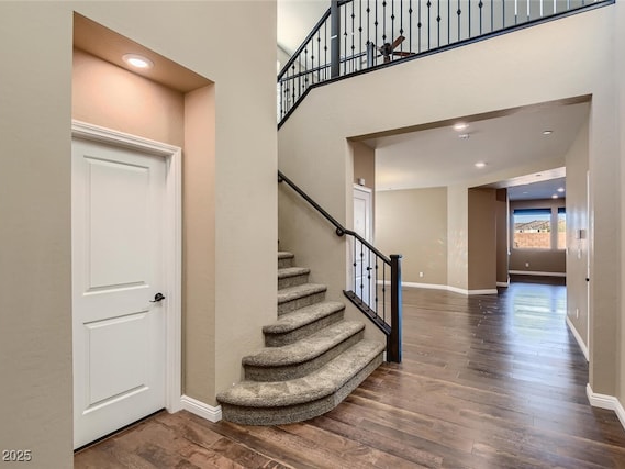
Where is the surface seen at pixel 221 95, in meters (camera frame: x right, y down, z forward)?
(-0.70, -1.07, 2.39)

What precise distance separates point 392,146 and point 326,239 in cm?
209

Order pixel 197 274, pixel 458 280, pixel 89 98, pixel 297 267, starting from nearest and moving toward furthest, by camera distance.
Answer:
pixel 89 98 → pixel 197 274 → pixel 297 267 → pixel 458 280

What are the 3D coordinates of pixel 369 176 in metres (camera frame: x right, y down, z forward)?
(0.91, -0.92, 4.86)

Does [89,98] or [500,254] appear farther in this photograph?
[500,254]

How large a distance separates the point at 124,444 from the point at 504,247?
958 centimetres

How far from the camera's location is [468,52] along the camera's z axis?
9.76 ft

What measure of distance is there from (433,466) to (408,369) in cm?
138

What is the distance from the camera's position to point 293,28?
6.16 meters

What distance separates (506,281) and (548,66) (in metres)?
7.39

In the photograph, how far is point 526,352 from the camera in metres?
3.65

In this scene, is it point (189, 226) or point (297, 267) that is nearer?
point (189, 226)

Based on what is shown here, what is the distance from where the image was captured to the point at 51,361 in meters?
1.51

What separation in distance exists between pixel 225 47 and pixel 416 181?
20.6 ft

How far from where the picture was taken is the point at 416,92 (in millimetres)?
3238

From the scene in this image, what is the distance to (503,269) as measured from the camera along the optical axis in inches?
339

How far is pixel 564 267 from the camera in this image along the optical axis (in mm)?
10274

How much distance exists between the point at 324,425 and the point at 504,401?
1.56 m

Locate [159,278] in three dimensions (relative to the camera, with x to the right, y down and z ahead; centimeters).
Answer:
(-118, 34, 243)

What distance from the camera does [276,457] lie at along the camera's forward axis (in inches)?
76.0

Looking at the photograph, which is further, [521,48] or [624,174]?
[521,48]

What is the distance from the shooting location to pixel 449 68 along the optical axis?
3066mm

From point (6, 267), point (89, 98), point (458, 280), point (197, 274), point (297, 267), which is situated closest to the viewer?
point (6, 267)
